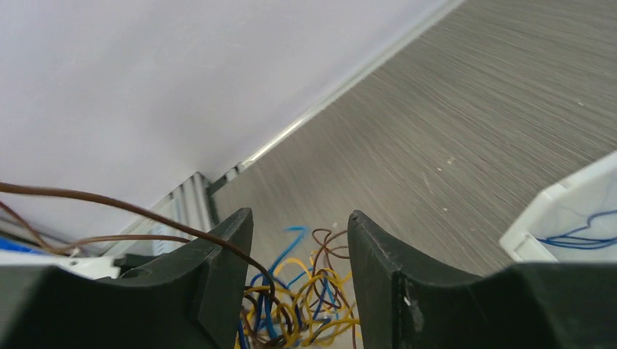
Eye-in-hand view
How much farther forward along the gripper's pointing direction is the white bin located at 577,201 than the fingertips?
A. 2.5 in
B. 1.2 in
A
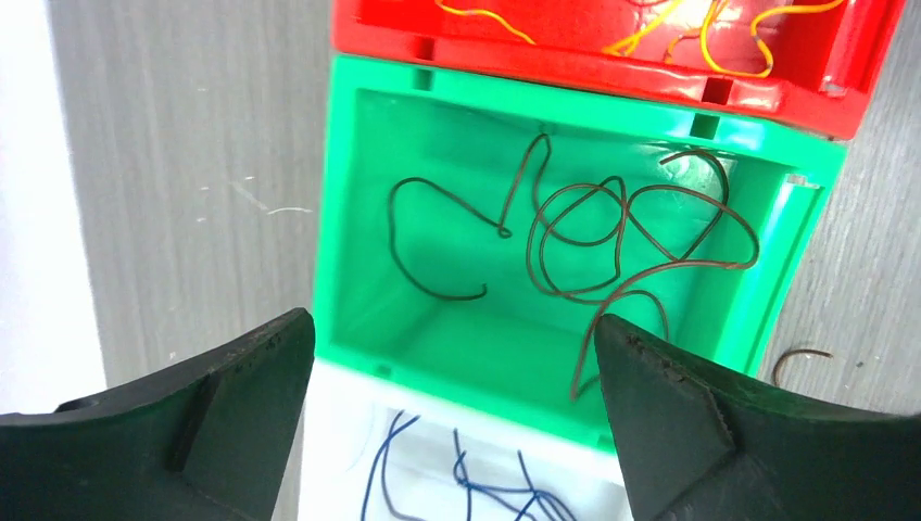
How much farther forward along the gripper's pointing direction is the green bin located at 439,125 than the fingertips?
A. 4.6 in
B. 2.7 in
A
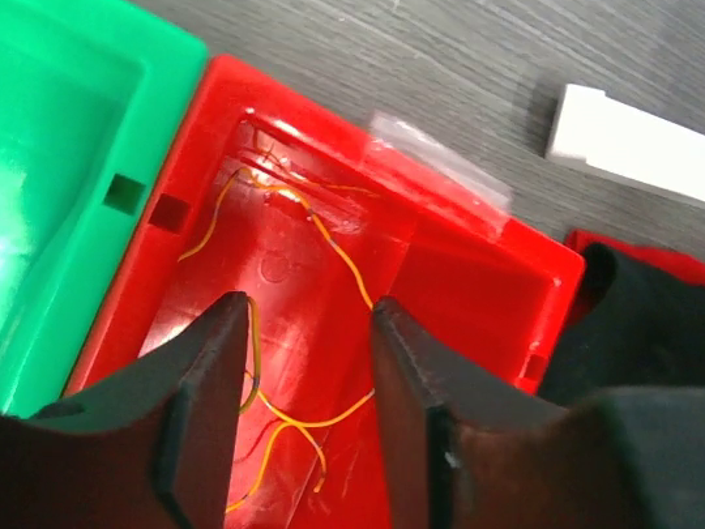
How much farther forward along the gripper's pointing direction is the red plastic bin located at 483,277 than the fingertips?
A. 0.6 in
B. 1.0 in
B
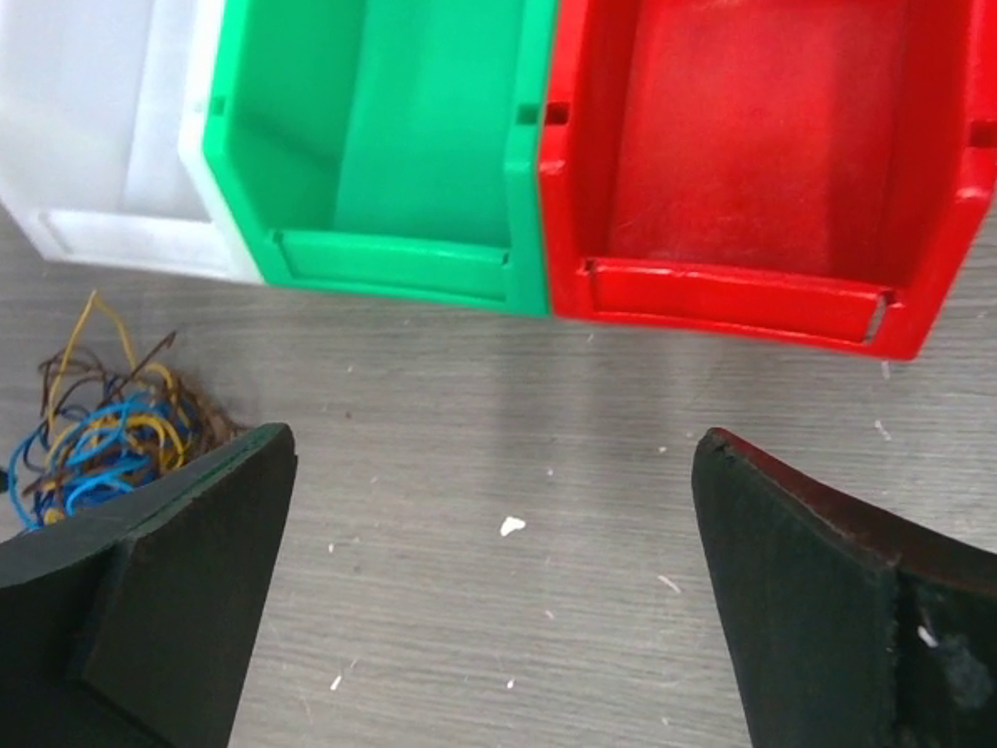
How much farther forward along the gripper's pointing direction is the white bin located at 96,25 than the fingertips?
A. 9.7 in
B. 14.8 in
A
